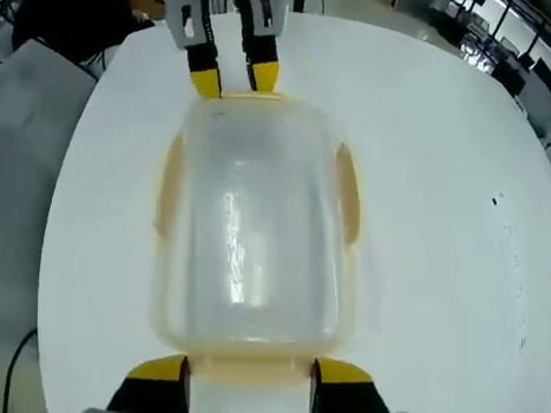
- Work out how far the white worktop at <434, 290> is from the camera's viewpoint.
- approx. 201 mm
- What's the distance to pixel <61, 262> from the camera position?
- approx. 179 mm
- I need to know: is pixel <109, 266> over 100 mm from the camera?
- yes
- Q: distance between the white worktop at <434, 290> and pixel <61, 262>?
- approx. 381 mm
